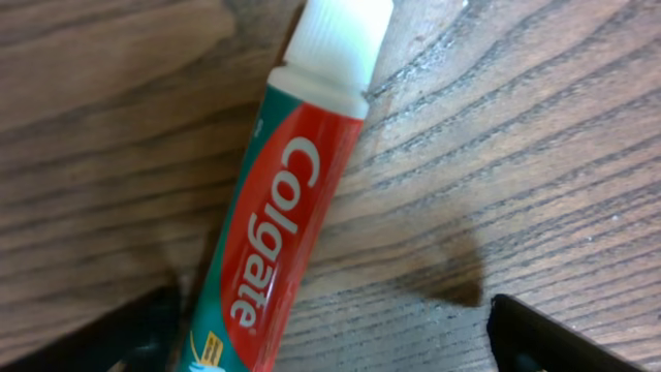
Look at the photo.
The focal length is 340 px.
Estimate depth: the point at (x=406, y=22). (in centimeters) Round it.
8 centimeters
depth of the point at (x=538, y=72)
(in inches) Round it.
3 inches
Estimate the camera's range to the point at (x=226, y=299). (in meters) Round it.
0.08 meters
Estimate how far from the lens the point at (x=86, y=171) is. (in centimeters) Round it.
9 centimeters
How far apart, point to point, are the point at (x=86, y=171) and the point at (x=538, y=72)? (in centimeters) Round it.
12 centimeters
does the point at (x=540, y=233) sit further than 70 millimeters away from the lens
yes
